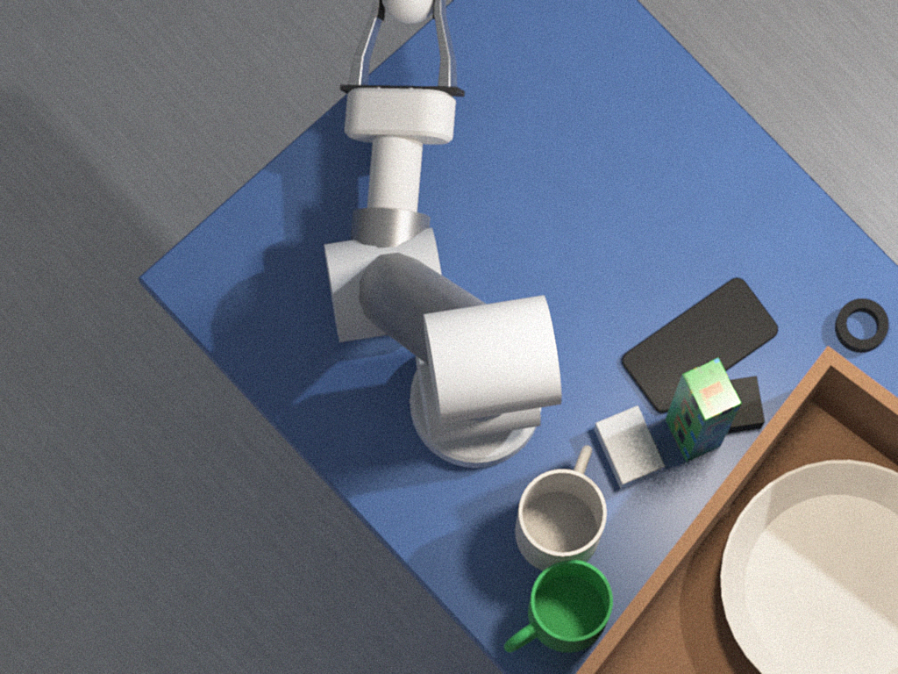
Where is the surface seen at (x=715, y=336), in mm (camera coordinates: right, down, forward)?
(263, 0, 3404)

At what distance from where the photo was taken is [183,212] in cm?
418.3

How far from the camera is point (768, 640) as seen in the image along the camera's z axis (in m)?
3.340

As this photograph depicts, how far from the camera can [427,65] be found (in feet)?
11.384

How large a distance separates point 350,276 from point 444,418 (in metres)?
0.364

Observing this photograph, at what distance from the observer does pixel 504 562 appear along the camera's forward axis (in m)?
3.360

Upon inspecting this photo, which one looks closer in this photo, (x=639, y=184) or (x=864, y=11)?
(x=639, y=184)

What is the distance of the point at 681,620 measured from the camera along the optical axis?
334.7 centimetres

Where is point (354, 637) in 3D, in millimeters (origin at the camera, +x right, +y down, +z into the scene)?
(-111, 355, 4073)

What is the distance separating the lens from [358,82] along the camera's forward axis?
3.387 m

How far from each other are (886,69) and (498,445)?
1100 millimetres

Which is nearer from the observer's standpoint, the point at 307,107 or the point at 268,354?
the point at 268,354

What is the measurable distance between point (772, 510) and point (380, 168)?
1.660 ft

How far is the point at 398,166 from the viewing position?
10.991ft

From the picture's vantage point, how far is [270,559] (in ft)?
13.424

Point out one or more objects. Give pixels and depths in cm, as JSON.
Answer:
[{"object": "mug", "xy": [560, 516], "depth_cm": 336.7}]

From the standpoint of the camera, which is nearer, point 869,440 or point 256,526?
point 869,440

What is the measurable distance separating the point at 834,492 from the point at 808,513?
32 millimetres
